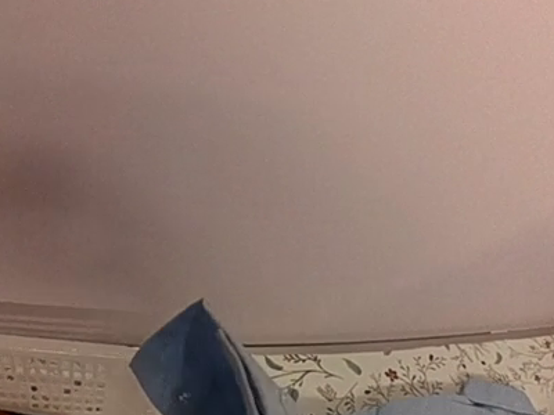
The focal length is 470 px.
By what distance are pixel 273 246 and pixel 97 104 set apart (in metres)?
0.20

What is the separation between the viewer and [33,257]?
0.35 meters

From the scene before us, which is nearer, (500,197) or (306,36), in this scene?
(306,36)

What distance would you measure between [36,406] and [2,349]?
2.75 inches

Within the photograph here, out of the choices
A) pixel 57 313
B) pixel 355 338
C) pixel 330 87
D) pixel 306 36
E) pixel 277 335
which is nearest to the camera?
pixel 306 36

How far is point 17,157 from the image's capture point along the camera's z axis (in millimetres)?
274

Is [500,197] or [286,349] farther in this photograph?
[286,349]

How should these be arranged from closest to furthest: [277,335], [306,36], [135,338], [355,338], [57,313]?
[306,36]
[57,313]
[135,338]
[277,335]
[355,338]

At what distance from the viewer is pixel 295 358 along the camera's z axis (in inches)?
21.31

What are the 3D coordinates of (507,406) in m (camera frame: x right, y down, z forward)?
(0.342, 0.287, 0.595)

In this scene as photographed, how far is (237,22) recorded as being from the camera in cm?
24.4

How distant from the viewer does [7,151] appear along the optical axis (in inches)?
10.58

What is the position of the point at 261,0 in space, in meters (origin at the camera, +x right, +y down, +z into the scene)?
(-0.008, -0.111, 0.237)

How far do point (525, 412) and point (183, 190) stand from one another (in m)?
0.61

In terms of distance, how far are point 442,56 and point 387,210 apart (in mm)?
153

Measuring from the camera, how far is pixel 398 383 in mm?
565

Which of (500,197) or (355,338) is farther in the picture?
(355,338)

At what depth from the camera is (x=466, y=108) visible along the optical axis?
1.061 ft

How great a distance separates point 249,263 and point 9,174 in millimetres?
217

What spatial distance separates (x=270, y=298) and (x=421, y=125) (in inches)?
9.22

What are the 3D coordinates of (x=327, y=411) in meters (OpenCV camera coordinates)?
(0.059, 0.234, 0.506)

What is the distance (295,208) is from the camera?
14.62 inches

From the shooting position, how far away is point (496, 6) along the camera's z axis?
26.1 centimetres
